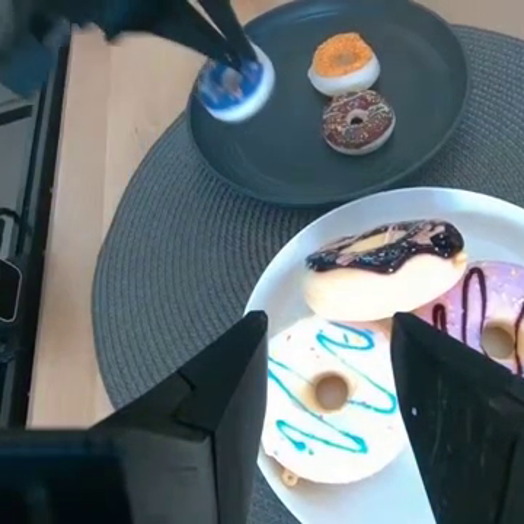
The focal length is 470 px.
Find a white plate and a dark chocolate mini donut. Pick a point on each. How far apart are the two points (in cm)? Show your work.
White plate: pixel (510, 235), depth ≈ 26.0 cm
Dark chocolate mini donut: pixel (357, 114), depth ≈ 31.3 cm
Difference in the image plane ≈ 11.3 cm
Depth difference = 31.3 − 26.0 = 5.3 cm
Total distance = √(difference in the image plane² + depth difference²) = √(11.3² + 5.3²) = 12.5 cm
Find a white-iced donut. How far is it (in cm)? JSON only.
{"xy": [335, 438], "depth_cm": 21.5}
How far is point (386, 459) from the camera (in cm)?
21.3
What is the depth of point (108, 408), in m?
0.28
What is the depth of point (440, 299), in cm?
23.3
